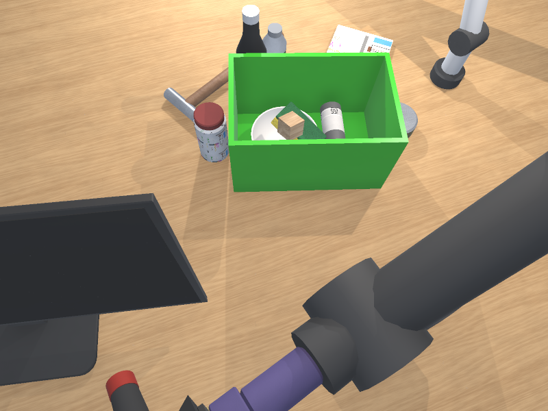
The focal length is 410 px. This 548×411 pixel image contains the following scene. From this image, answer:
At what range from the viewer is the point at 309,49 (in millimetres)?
989

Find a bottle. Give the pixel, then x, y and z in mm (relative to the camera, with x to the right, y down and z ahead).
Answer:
(332, 120), at (118, -170, 821)

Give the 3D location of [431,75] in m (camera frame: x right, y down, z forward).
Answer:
(0.368, -0.304, 0.955)

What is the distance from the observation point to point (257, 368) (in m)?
0.684

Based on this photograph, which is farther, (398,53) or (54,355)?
(398,53)

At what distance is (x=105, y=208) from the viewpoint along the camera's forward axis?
0.314 metres

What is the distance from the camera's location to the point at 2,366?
0.662 meters

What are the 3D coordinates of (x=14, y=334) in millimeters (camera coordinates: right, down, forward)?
(-434, 216, 683)

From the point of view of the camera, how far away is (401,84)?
0.954 m

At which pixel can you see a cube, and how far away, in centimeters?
[290,125], 70.5 centimeters

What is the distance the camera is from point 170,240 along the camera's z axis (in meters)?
0.392

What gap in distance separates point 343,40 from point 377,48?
0.272ft

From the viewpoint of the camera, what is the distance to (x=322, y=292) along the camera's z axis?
0.401 m

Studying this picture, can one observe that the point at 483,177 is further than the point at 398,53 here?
No

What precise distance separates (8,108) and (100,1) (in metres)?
0.365

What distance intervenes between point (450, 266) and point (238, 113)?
639 mm

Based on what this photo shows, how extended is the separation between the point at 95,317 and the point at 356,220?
50.7 centimetres

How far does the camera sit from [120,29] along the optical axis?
994 mm

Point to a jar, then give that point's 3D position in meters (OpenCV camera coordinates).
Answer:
(211,131), at (-0.115, -0.135, 0.747)

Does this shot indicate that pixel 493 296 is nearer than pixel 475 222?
No
